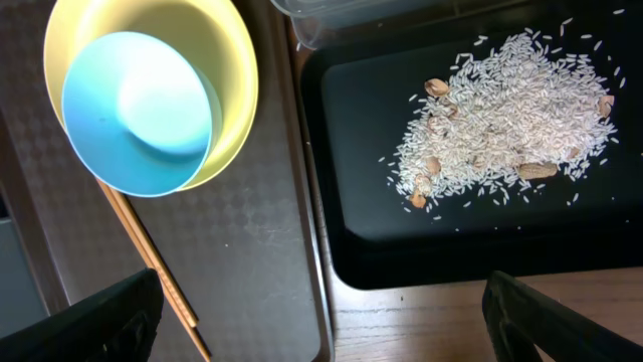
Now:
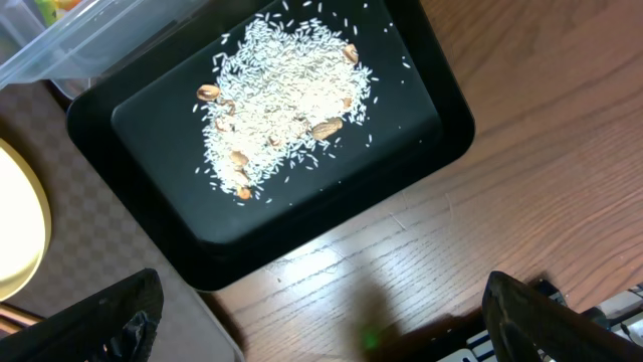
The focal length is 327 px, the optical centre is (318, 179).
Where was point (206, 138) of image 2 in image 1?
[408, 131]
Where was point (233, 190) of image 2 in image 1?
[407, 193]
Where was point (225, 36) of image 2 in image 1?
[482, 38]
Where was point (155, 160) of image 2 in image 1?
[344, 132]
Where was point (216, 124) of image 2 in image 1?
[428, 122]
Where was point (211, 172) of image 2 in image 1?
[394, 167]
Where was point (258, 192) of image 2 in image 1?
[431, 205]
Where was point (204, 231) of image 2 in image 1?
[353, 219]
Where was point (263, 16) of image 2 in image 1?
[532, 33]
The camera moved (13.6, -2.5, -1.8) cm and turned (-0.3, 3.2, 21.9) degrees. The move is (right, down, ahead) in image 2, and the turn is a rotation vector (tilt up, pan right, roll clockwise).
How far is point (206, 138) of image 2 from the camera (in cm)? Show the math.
In image 1: (408, 131)
Lens distortion: small
Corrected for the turn = (408, 131) rotated by (0.3, -3.2, -21.9) degrees = (365, 103)
Parallax in x = 365 - 206 = 159 px
Pixels from centre = 365 - 318 = 47 px
Depth = (focal length * move right - pixels from centre * move ahead) / parallax = (327 * 13.6 - 47 * (-1.8)) / 159 = (4447.2 - (-84.6)) / 159 = 4531.8 / 159 = 28.5 cm
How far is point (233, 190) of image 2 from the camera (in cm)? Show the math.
In image 1: (407, 193)
Lens distortion: small
Corrected for the turn = (407, 193) rotated by (0.3, -3.2, -21.9) degrees = (387, 161)
Parallax in x = 387 - 233 = 154 px
Pixels from centre = 387 - 318 = 69 px
Depth = (focal length * move right - pixels from centre * move ahead) / parallax = (327 * 13.6 - 69 * (-1.8)) / 154 = (4447.2 - (-124.2)) / 154 = 4571.4 / 154 = 29.7 cm
